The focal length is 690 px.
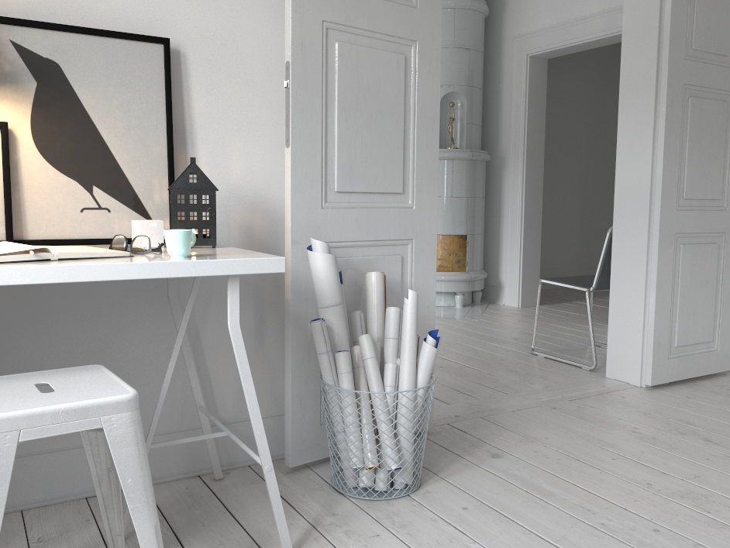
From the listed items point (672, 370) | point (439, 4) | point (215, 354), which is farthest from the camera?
point (672, 370)

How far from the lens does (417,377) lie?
2237mm

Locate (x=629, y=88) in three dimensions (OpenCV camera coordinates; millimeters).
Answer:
(1318, -923, 3392)

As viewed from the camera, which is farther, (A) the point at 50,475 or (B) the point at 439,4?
(B) the point at 439,4

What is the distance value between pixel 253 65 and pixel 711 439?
2.23 metres

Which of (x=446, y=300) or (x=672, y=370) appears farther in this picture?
(x=446, y=300)

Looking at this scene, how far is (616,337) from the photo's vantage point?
11.6 feet

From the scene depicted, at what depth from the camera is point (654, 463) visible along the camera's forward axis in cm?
243

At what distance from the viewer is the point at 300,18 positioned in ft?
7.09

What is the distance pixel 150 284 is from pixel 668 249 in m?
2.44

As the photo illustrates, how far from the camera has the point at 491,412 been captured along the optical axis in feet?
9.79

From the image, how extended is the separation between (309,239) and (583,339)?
2.93 meters

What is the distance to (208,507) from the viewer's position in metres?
2.06

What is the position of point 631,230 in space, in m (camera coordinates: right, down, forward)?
(1.34, -0.22, 3.42)

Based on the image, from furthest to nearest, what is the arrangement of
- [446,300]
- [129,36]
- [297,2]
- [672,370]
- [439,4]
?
[446,300] → [672,370] → [439,4] → [297,2] → [129,36]

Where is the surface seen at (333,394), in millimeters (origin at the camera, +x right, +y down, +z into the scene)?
(-97, 374, 2145)

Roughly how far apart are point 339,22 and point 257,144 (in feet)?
1.58

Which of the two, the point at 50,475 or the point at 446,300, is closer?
the point at 50,475

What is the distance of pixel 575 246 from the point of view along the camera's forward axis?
736cm

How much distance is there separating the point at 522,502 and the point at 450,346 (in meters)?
2.24

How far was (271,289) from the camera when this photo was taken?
7.78ft

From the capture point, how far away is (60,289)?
2.04 metres

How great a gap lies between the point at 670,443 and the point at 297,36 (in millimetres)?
2024
